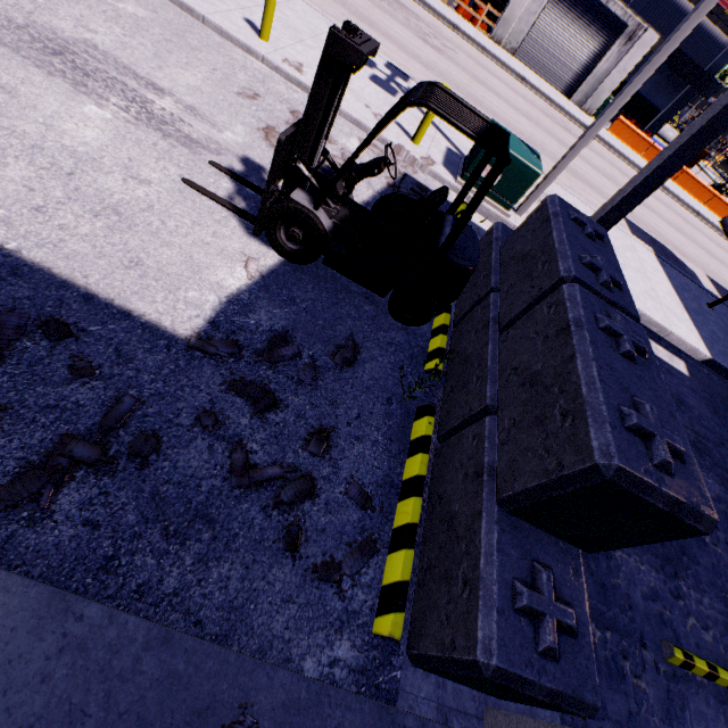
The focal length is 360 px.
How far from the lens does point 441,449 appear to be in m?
3.92

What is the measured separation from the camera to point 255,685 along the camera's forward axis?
6.74 ft

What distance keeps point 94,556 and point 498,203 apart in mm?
9005

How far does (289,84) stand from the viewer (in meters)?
7.33

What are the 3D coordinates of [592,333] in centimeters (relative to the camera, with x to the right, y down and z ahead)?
(182, -24, 291)

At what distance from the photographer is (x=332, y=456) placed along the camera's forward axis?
343 cm

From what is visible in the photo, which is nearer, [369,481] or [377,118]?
[369,481]

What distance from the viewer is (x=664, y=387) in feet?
9.77

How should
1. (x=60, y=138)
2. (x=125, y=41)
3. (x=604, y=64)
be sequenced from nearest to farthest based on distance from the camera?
(x=60, y=138), (x=125, y=41), (x=604, y=64)

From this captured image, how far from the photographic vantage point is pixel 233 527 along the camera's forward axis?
9.07 feet

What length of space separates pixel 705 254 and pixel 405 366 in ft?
75.2

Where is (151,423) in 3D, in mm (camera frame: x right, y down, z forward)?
(-1687, 475, 2895)

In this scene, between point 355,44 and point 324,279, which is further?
point 324,279

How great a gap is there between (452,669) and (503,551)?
0.84 meters

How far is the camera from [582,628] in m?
2.61

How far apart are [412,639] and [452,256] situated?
3653mm

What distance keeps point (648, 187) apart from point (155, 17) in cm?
845

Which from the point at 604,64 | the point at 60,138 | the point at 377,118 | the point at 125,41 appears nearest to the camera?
the point at 60,138

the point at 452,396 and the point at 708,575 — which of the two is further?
the point at 708,575

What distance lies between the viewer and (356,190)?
20.6ft

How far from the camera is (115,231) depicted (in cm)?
370

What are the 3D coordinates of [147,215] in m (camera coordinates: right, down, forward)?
(-2.37, -1.62, 3.98)

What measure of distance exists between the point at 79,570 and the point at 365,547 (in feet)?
6.57
